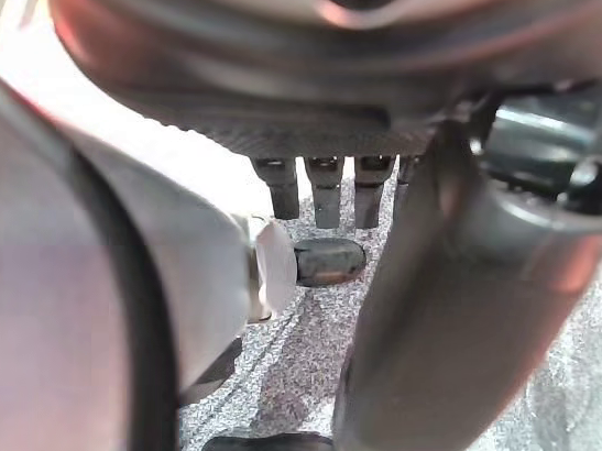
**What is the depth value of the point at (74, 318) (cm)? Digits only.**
7

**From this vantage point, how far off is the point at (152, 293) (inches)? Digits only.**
4

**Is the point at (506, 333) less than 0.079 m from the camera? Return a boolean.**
true

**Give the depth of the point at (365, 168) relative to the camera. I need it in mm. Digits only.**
132

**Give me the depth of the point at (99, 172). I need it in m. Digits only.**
0.09

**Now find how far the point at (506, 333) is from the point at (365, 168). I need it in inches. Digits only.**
3

